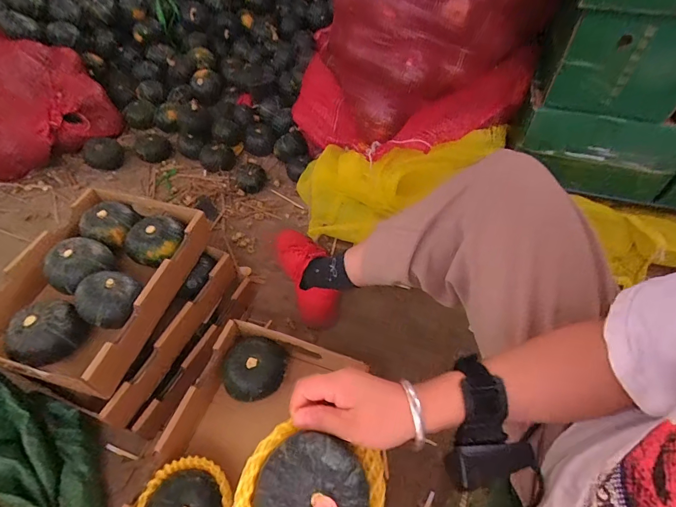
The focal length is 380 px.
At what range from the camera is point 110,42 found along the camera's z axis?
1248 millimetres

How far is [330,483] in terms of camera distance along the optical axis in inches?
10.91

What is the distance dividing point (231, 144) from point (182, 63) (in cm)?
41.2

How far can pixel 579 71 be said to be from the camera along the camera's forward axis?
60.6 cm

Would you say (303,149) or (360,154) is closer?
(360,154)

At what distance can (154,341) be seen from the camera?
1.831 feet

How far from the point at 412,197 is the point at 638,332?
501 mm

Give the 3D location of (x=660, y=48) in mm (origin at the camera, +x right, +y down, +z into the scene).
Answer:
(469, -299, 546)

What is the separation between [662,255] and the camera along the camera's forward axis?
70.4 centimetres

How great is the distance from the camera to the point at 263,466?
0.29 metres

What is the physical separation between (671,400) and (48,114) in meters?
1.35

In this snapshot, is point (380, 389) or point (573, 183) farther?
point (573, 183)

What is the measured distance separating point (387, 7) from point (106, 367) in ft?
2.38

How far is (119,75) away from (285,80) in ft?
1.86

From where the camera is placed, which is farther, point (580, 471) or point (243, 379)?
point (243, 379)

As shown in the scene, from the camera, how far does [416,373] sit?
728mm

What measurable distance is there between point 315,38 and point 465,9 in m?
0.80

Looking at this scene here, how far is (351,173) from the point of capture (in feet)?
2.66

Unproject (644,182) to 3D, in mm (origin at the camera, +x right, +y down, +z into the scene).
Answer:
(576, -133, 704)

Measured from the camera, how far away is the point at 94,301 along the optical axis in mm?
530

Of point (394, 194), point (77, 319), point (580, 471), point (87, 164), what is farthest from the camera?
point (87, 164)

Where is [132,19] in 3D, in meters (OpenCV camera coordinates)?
(-0.703, -0.799, 1.284)

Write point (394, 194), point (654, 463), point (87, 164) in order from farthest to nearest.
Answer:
point (87, 164) > point (394, 194) > point (654, 463)
